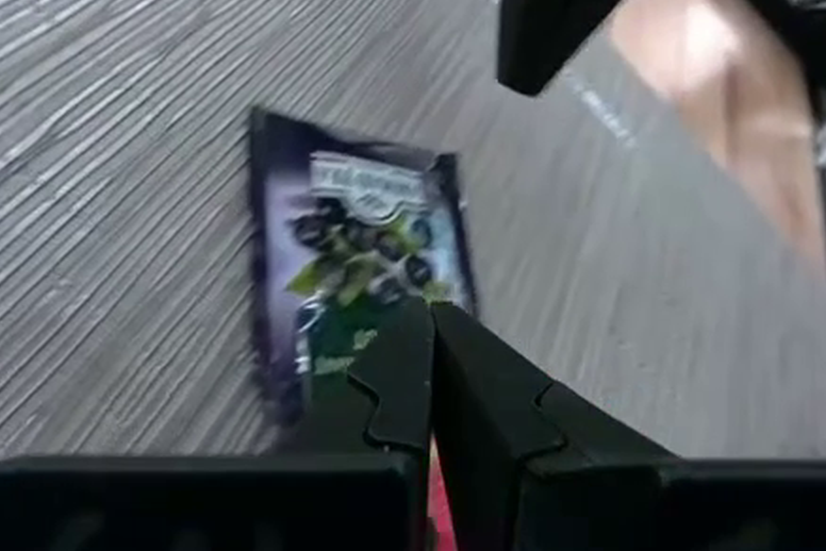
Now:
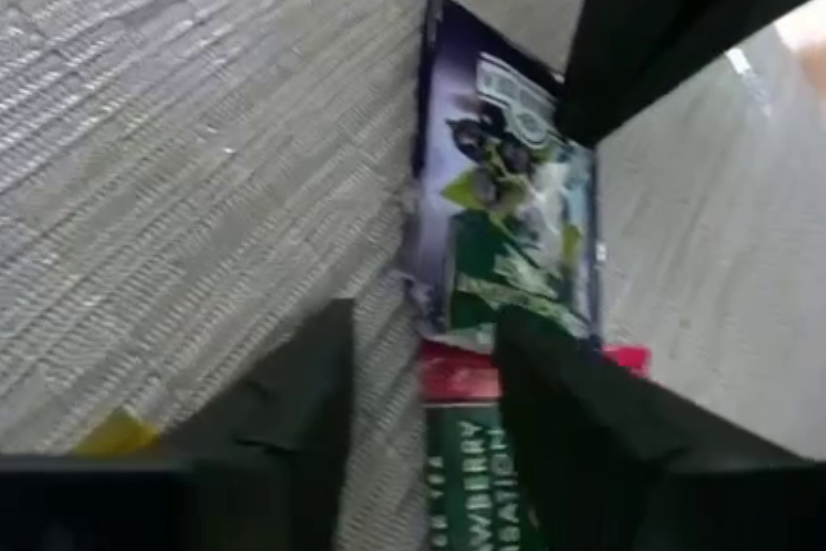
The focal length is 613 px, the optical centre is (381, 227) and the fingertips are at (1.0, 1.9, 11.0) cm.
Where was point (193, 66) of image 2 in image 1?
[37, 228]
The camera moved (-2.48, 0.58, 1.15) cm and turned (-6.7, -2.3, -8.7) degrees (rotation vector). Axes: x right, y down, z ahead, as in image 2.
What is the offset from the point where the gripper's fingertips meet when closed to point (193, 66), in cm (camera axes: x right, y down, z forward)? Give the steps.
In image 1: (37, 228)
Lens distortion: small
Corrected for the turn = (37, 228) rotated by (6.7, 2.3, 8.7) degrees = (74, 107)
Parallax in x = 74 − 193 = -119 px
Pixels from centre = 74 − 381 = -307 px
Depth = (focal length × move right − pixels from centre × move ahead) ÷ parallax = (613 × (-2.48) − (-307) × 1.15) ÷ (-119) = (-1520.24 − (-353.05)) ÷ (-119) = -1167.19 ÷ (-119) = 9.8 cm
Right of the camera = (x − centre x) × depth ÷ focal length = (193 − 381) × 9.8 ÷ 613 = -3.0 cm
Down from the camera = (y − centre y) × depth ÷ focal length = (66 − 227) × 9.8 ÷ 613 = -2.6 cm
Offset = (right, down, depth) − fingertips = (-3.0, -2.6, 9.8) − (1.0, 1.9, 11.0) = (-4.0, -4.5, -1.2) cm
Is that point where the fingertips would close? no
